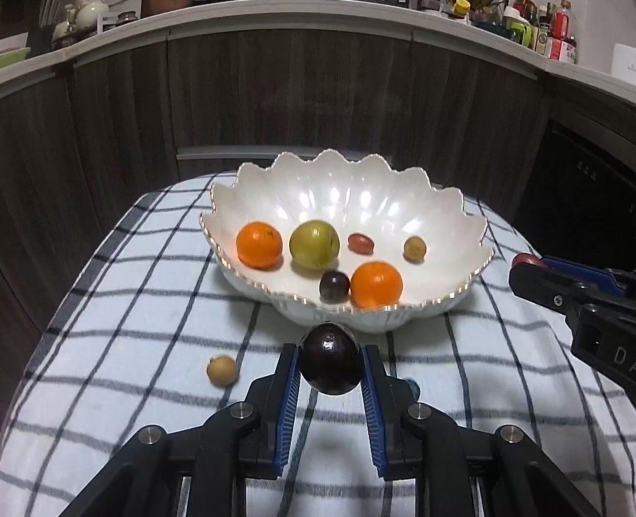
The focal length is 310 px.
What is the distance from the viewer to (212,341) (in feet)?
0.778

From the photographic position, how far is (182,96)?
65.7 cm

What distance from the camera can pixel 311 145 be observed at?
2.450 ft

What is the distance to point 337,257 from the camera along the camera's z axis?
0.323 meters

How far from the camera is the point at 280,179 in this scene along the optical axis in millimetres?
380

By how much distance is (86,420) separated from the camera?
0.159 meters

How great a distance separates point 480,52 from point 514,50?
9.1 centimetres

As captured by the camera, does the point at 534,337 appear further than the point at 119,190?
No

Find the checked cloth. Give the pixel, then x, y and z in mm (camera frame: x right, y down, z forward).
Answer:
[108, 336], at (-190, 67, 224)

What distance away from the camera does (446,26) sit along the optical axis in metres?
0.502

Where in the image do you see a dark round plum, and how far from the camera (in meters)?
(330, 358), 0.107 meters

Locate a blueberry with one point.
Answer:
(415, 388)

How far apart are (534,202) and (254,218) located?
2.459ft

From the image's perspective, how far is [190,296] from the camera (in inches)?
10.73

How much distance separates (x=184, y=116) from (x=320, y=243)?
65.4cm

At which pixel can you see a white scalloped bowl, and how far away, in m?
(444,215), 0.339 m

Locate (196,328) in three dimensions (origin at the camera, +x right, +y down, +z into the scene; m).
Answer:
(-0.105, 0.059, 0.245)

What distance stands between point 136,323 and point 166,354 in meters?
0.049

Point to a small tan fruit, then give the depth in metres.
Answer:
[222, 371], 0.200 metres

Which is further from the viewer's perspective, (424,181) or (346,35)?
(346,35)

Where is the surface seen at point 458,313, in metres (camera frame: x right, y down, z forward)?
(0.136, 0.052, 0.272)

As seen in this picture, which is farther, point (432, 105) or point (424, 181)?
point (432, 105)
